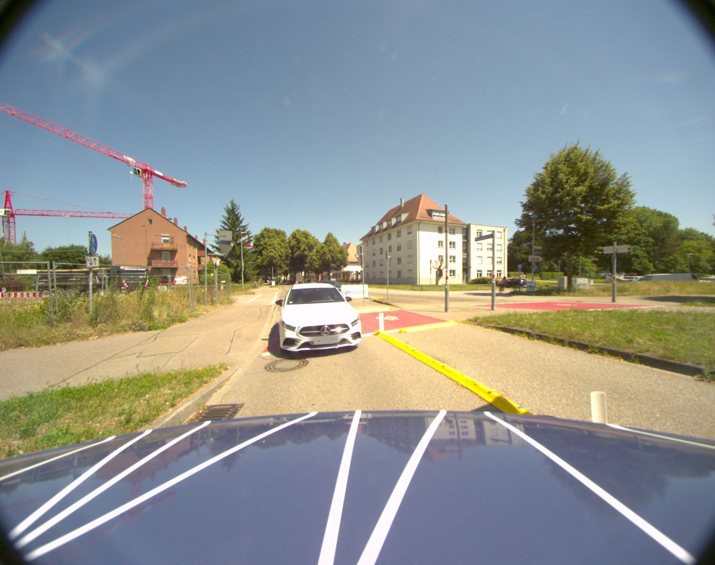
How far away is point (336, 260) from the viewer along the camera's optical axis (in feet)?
165

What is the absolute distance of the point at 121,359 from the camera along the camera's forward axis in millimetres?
5448

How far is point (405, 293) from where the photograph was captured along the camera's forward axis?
2670 centimetres

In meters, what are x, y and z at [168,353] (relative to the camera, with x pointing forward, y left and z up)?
(5.87, 4.44, -1.60)

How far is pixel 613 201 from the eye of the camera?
57.9ft

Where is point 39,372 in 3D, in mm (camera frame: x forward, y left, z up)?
(4667, 5934, -1614)

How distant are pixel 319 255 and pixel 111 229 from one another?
3548cm

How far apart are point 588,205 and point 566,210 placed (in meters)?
1.82

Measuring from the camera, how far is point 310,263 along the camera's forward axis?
203 ft

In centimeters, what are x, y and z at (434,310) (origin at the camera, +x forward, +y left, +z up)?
(1258, -381, -126)

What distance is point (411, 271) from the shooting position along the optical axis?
47.2 meters

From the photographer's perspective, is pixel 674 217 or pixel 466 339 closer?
pixel 466 339

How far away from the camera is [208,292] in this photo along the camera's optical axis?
13.0m

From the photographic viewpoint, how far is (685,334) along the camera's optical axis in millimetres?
5990

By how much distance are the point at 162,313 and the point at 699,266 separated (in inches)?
4184

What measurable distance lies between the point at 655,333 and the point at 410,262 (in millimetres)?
41880

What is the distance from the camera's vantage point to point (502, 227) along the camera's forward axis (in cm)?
5285

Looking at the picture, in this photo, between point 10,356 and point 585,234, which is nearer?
point 10,356

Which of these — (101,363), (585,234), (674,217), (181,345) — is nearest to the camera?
(101,363)

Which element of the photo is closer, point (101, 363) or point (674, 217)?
point (101, 363)

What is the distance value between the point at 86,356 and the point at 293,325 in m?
4.76

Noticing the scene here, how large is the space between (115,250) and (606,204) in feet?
189

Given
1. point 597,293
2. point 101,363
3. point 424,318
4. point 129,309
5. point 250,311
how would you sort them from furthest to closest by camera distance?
point 597,293
point 250,311
point 424,318
point 129,309
point 101,363
